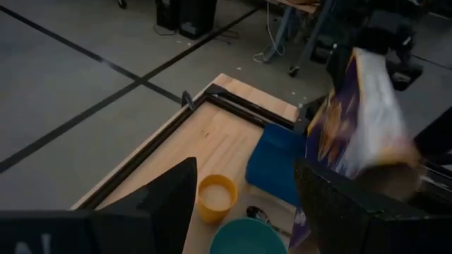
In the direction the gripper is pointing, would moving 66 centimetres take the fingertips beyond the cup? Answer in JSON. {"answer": true}
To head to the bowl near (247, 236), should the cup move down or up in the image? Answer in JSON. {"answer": "down"}
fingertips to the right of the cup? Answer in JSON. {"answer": true}
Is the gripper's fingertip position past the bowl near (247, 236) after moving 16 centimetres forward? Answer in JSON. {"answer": false}
